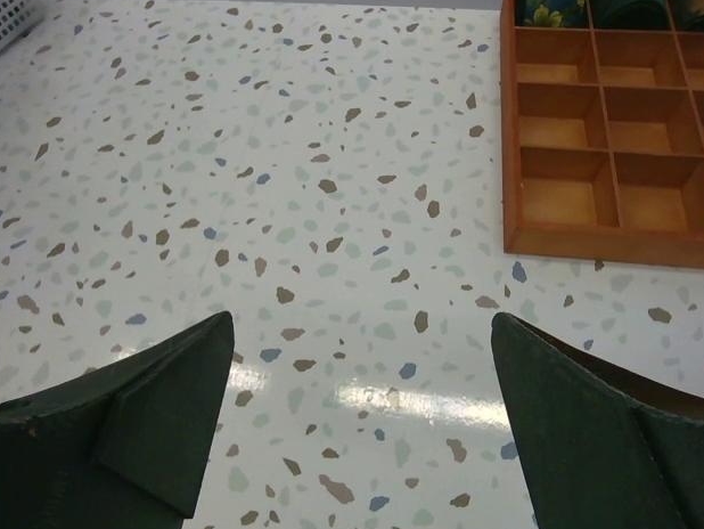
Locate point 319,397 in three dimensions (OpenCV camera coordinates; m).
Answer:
(-0.027, 0.111, 0.375)

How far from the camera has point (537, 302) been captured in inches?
15.54

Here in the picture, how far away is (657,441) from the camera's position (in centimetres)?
6.3

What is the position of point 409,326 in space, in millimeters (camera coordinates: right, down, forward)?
(51, 55, 396)

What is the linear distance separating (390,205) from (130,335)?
276 millimetres

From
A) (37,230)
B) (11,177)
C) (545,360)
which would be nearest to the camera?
(545,360)

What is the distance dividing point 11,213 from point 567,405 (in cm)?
58.3

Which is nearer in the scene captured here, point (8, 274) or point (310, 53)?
point (8, 274)

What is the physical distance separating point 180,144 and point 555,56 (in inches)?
17.38

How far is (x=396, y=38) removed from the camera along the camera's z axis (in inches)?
22.28

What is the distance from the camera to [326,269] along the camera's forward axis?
1.407 feet

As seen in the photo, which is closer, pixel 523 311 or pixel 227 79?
pixel 523 311

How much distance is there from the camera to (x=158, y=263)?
44.8 cm

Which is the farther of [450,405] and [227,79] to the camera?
[227,79]

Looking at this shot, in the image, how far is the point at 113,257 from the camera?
1.496 feet

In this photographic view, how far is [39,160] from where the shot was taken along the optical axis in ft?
1.72

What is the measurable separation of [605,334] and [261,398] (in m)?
0.30

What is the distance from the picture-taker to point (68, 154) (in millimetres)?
525

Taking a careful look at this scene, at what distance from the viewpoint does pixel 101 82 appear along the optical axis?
1.891ft

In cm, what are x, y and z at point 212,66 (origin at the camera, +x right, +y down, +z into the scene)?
(-17.6, -25.0, 57.1)

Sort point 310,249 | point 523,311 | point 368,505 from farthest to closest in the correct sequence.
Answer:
point 310,249
point 523,311
point 368,505

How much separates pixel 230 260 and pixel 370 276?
139mm

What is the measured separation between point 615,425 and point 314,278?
36.0 centimetres
